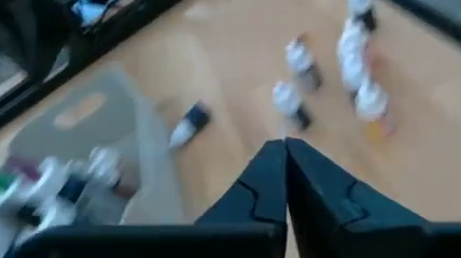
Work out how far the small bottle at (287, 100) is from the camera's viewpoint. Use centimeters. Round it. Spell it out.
Twenty-six centimetres.
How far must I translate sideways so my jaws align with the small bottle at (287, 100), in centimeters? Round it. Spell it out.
Two centimetres to the right.
